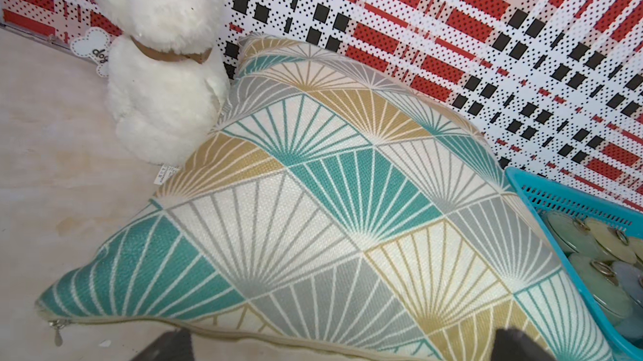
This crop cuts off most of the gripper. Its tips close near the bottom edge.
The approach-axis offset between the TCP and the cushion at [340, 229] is 11 cm.
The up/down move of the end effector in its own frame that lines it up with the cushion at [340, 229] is 4 cm down.
